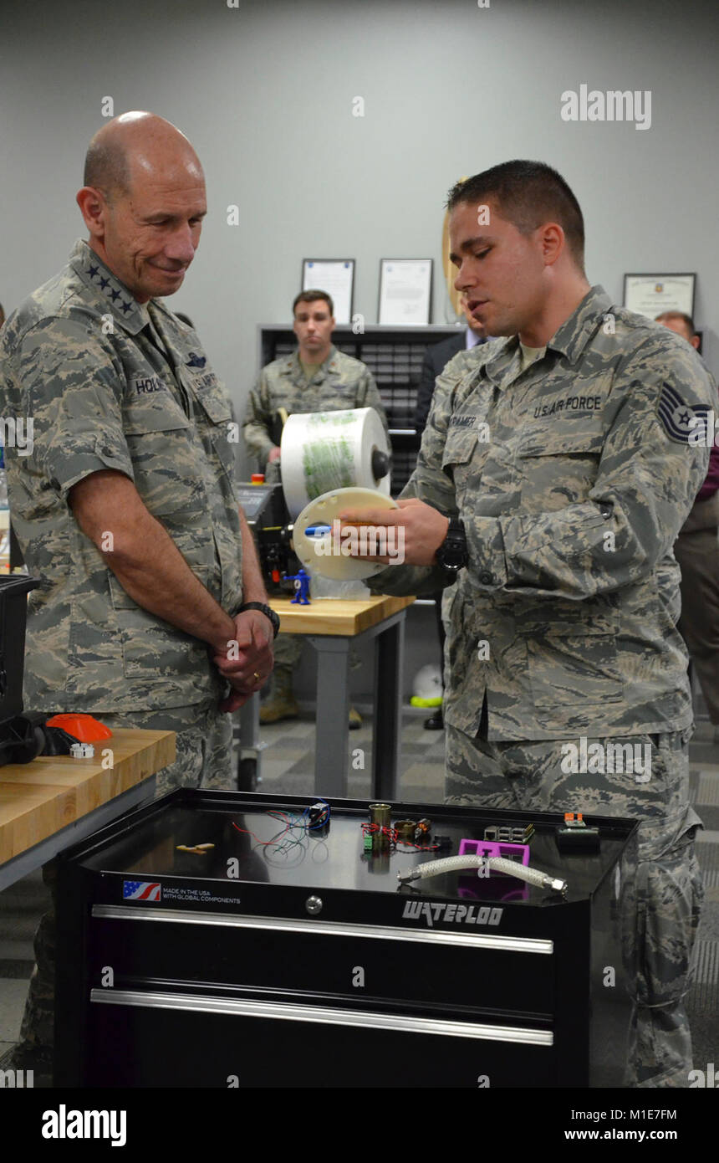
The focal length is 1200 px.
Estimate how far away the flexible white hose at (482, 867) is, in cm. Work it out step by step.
Opposite edges: (400, 876), (566, 885)
True size ≈ 17.0 cm
Size in pixels = √((566 - 400)² + (885 - 876)²) = 166 px
Distance from the camera = focal length · true size / size in pixels = 1200 · 17.0 / 166 = 122.9 cm
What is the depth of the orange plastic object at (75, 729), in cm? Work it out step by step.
Opposite edges: (55, 715), (107, 740)
True size ≈ 7.1 cm
Size in pixels = √((107 - 55)² + (740 - 715)²) = 58 px
Distance from the camera = focal length · true size / size in pixels = 1200 · 7.1 / 58 = 146.9 cm
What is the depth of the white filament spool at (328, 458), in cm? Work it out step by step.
Opposite edges: (293, 415), (293, 522)
True size ≈ 25.8 cm
Size in pixels = 522 - 415 = 107 px
Distance from the camera = focal length · true size / size in pixels = 1200 · 25.8 / 107 = 289.3 cm
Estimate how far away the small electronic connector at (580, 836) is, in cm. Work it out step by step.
Opposite edges: (555, 837), (600, 837)
True size ≈ 5.0 cm
Size in pixels = 600 - 555 = 45 px
Distance from the camera = focal length · true size / size in pixels = 1200 · 5.0 / 45 = 133.3 cm
